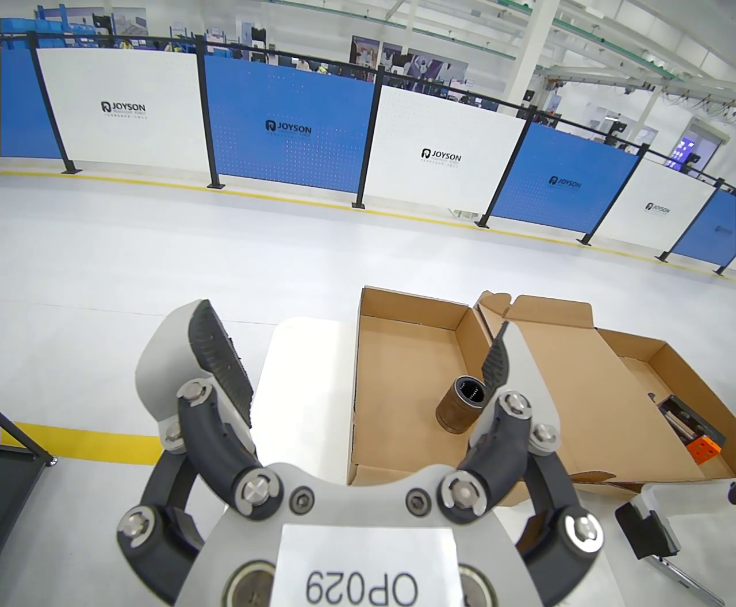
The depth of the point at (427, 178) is 8.7 ft.
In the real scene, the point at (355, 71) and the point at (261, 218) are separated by 4.8 ft, point to point.
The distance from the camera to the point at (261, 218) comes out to 7.2 ft.
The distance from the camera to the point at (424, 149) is 8.1 ft.
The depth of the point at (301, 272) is 5.8 ft.
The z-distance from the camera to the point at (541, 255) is 8.8 ft.
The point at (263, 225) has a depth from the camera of 6.9 ft.
